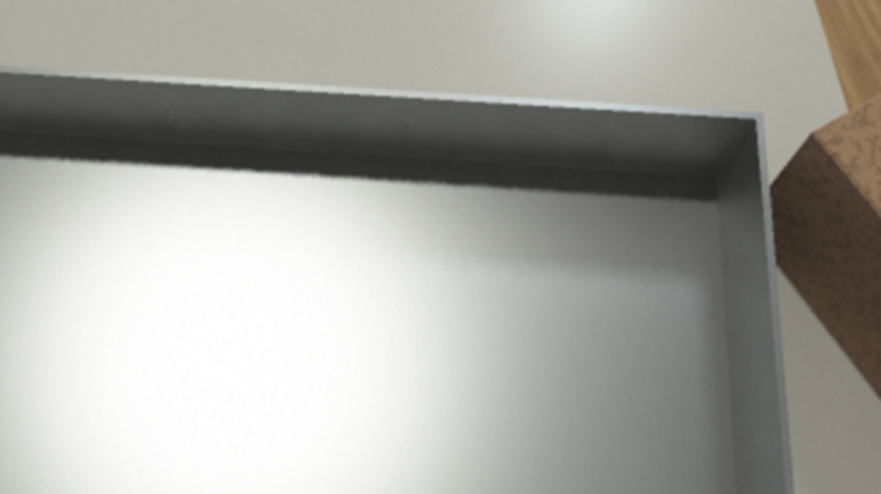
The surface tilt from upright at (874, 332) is 0 degrees.
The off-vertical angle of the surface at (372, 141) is 0 degrees.
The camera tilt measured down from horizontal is 68 degrees.
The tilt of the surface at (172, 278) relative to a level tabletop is 0 degrees.
